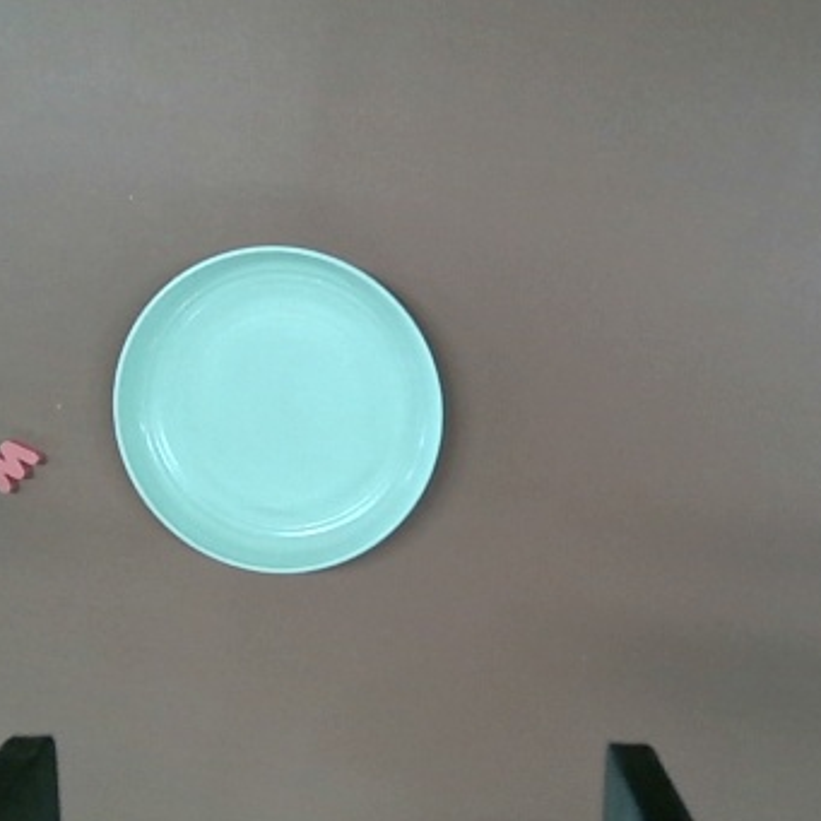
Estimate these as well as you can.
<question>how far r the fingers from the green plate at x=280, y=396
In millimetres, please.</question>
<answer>423 mm</answer>
